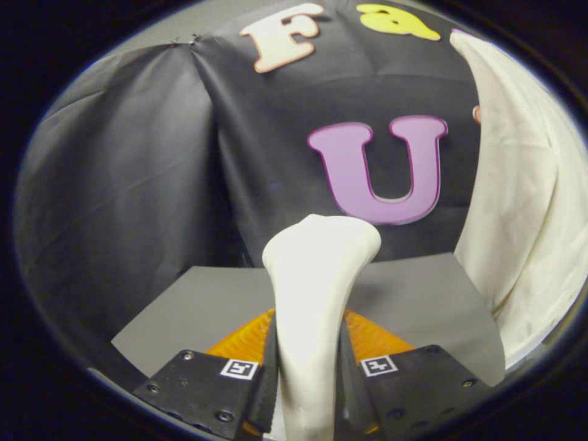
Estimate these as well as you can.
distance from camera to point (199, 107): 16.7 inches
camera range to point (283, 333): 4.0 inches
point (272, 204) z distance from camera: 22.1 inches
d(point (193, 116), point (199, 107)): 1.5 inches
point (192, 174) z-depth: 17.8 inches
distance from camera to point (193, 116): 16.6 inches
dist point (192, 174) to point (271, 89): 13.1 inches
